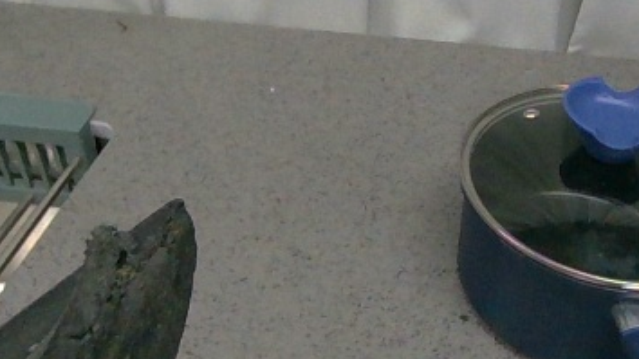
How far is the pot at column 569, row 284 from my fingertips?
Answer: 27.1 centimetres
